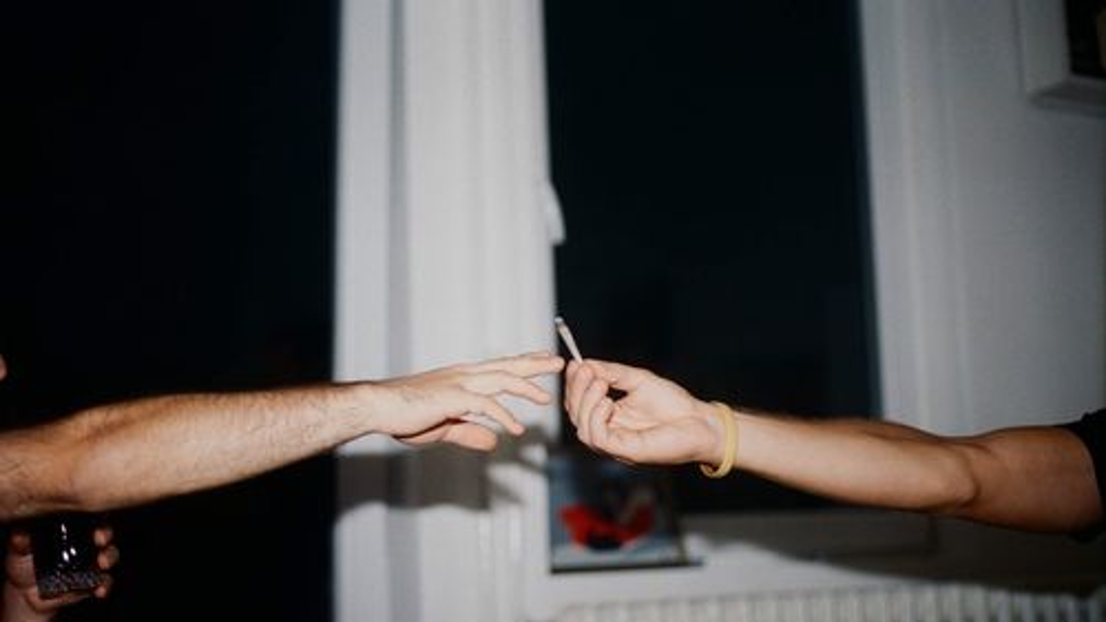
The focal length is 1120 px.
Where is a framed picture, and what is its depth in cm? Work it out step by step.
Location: (609, 514)
Edges: (549, 485), (686, 556)
Size in the image = √((686 − 549)² + (556 − 485)²) = 154 px
Real size ≈ 20.5 cm
Distance from the camera = focal length × real size / size in the image = 1120 × 20.5 / 154 = 149.1 cm
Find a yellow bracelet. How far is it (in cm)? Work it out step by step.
Location: (728, 443)
Edges: (720, 477), (731, 408)
Size in the image = √((731 − 720)² + (477 − 408)²) = 70 px
Real size ≈ 6.3 cm
Distance from the camera = focal length × real size / size in the image = 1120 × 6.3 / 70 = 100.8 cm
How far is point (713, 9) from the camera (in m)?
1.841
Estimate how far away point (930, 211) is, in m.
1.654
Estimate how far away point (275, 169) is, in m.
1.527
